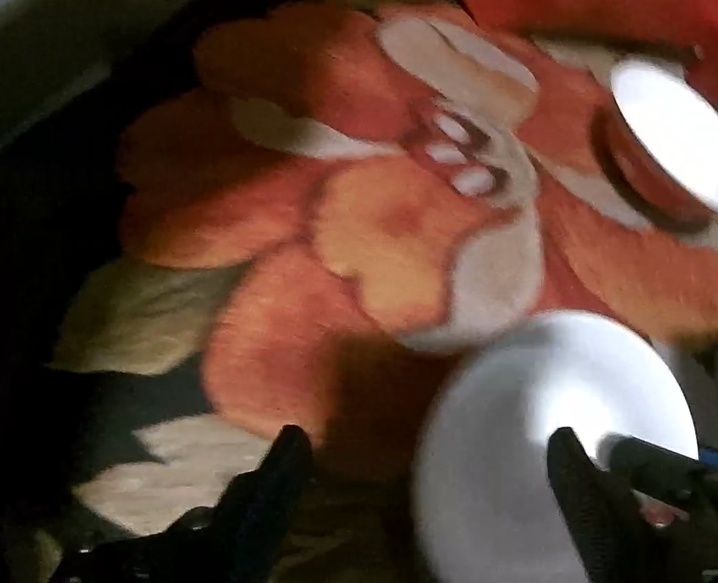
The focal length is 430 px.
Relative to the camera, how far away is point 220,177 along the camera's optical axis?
0.636 feet

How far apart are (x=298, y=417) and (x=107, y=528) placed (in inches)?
3.95

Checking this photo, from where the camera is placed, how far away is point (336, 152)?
20.3cm

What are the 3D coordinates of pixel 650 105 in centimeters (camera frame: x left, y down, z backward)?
(-17.8, -12.6, -20.5)

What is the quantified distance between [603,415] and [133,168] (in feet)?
0.802

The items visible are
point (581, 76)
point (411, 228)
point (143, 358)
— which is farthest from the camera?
point (581, 76)

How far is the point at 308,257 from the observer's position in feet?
0.597

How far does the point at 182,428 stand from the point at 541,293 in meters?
0.167

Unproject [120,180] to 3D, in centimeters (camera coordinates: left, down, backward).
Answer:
(12.5, -5.8, -19.0)

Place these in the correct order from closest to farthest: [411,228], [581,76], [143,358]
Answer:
[143,358] → [411,228] → [581,76]

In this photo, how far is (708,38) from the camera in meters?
0.231

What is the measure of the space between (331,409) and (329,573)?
65 millimetres

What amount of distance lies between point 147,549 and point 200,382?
95 mm

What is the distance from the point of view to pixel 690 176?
0.202m

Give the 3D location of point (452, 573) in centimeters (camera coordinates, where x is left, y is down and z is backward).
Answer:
(-2.3, 7.8, -9.6)

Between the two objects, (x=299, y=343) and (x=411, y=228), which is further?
(x=411, y=228)

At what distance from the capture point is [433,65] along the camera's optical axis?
235 mm

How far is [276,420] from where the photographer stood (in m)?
0.157

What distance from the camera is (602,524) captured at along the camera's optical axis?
0.219ft

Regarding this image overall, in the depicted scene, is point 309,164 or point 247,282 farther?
point 309,164

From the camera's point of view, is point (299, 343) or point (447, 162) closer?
point (299, 343)

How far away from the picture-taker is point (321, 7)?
0.253 metres

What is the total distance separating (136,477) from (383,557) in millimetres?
104
